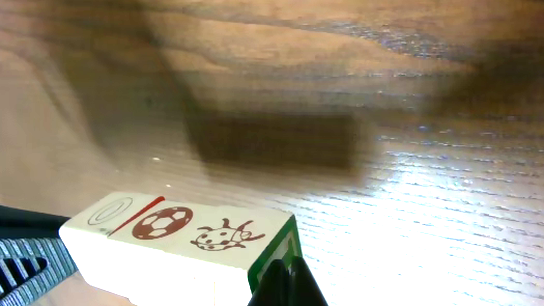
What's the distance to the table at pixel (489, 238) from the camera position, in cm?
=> 11.7 cm
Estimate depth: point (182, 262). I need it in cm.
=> 10.1 cm
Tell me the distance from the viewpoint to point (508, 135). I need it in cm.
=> 10.7 cm
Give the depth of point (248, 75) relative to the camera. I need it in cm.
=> 15.7 cm
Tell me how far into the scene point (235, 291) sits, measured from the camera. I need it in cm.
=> 9.4 cm
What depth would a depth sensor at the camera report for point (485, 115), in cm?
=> 11.0 cm
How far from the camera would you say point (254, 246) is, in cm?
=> 10.0 cm
